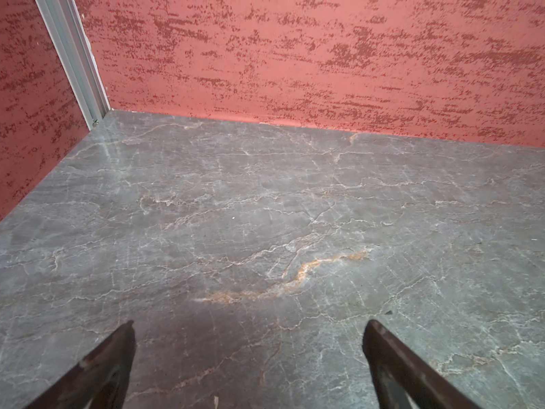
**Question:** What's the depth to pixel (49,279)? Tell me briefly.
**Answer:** Its depth is about 17.7 centimetres.

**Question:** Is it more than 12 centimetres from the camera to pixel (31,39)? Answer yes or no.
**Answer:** Yes

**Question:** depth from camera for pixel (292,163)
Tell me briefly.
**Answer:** About 34.1 centimetres from the camera.

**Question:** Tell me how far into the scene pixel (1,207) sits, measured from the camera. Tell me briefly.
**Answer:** 25.1 centimetres.

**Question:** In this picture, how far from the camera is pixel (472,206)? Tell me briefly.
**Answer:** Somewhere near 33.1 centimetres.

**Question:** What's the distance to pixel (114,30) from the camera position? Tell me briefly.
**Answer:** Looks like 32.8 centimetres.

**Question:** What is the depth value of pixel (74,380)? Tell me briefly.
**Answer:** Roughly 6.1 centimetres.

